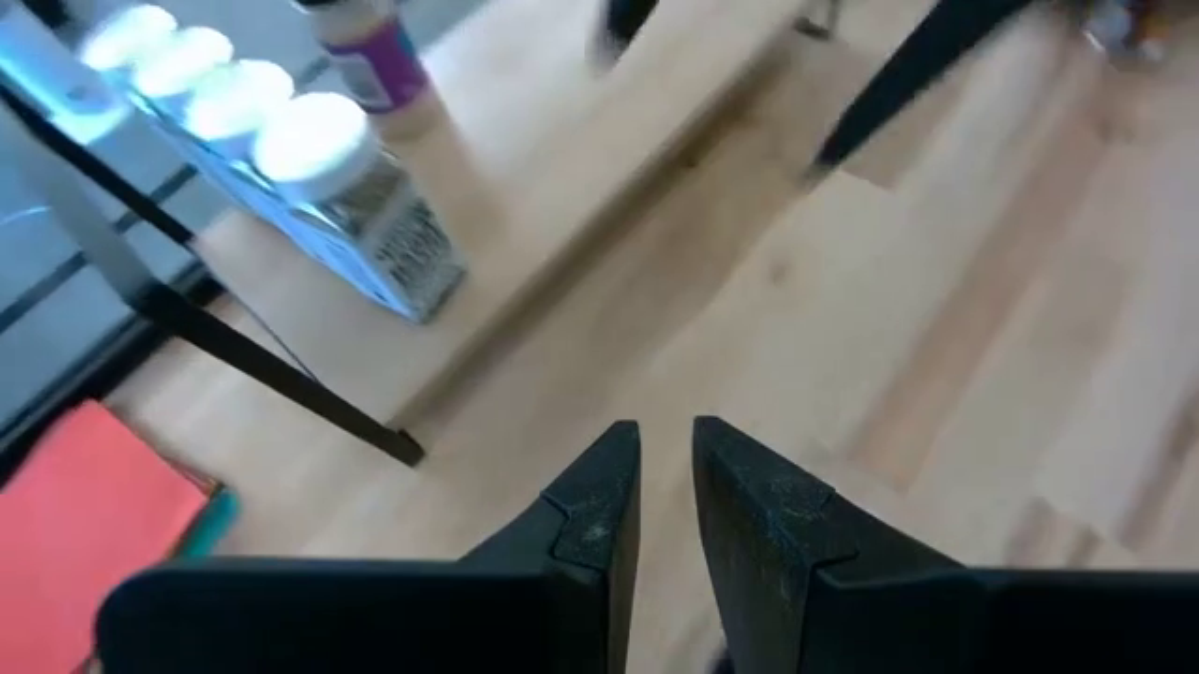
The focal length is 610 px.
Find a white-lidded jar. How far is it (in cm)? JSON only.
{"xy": [340, 178], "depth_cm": 22.7}
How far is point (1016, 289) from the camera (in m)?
0.316
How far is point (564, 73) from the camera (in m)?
0.384
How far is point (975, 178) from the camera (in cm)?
35.2
